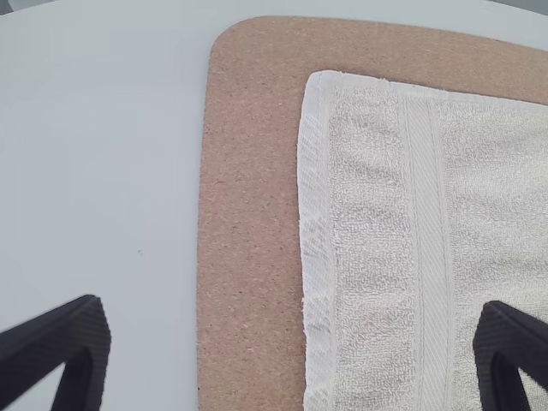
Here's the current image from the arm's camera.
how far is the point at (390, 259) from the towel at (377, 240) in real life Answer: ~1.4 centimeters
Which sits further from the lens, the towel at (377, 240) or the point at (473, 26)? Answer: the point at (473, 26)
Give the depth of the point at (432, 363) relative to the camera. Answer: ~24.7 centimeters
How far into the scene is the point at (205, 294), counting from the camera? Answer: ~25.1 centimeters
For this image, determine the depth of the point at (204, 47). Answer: ~29.8 centimeters
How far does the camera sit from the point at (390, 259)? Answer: ~26.3 centimeters
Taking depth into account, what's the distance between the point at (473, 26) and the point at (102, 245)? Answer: ~31.3 centimeters
